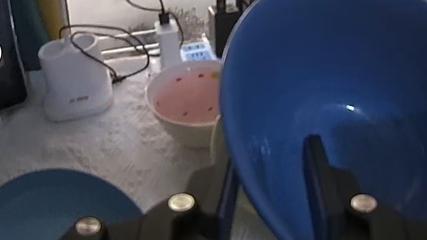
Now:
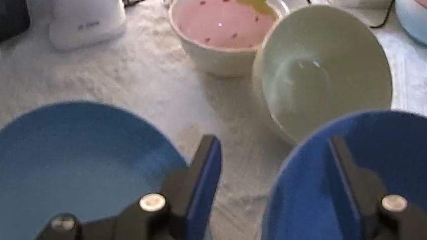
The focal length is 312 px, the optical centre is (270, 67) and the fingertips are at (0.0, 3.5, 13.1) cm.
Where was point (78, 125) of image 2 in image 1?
[66, 189]
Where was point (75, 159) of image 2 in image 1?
[63, 218]
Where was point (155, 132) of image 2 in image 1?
[132, 201]
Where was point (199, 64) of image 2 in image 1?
[176, 137]
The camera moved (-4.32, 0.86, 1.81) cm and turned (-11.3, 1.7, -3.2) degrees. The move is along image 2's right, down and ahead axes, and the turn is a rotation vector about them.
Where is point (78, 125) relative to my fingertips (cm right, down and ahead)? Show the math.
Same point in image 1: (66, 189)
Lens distortion: too large to triangulate
Estimated depth ≈ 21.0 cm
Right of the camera ≈ -15.1 cm
Down from the camera ≈ 4.6 cm
From the fingertips = (right, down, depth) − fingertips = (-15.1, 4.6, 21.0) − (0.0, 3.5, 13.1) = (-15.1, 1.1, 7.9) cm
Is that point where the fingertips would close? no
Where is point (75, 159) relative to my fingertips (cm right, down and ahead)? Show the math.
Same point in image 1: (63, 218)
Lens distortion: too large to triangulate
Estimated depth ≈ 20.3 cm
Right of the camera ≈ -15.3 cm
Down from the camera ≈ 7.3 cm
From the fingertips = (right, down, depth) − fingertips = (-15.3, 7.3, 20.3) − (0.0, 3.5, 13.1) = (-15.3, 3.8, 7.2) cm
Is that point where the fingertips would close? no
